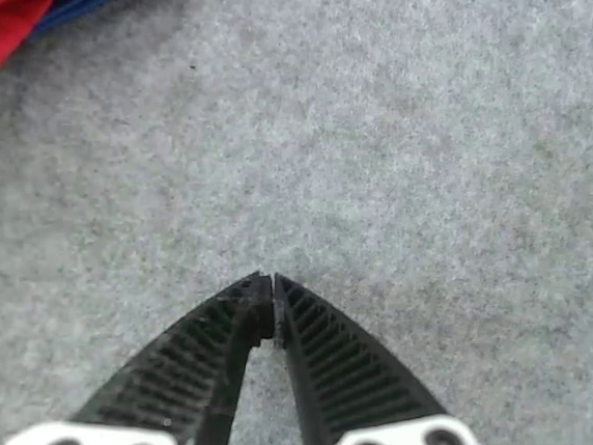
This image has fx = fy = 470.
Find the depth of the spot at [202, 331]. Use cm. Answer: 10.2 cm.
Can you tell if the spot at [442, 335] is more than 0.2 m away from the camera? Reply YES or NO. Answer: NO.
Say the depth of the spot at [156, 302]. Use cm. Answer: 13.4 cm.
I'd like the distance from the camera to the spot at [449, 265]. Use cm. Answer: 14.2 cm.
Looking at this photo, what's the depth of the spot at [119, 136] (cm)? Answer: 13.7 cm.
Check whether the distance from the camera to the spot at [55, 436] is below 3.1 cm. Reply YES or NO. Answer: NO.
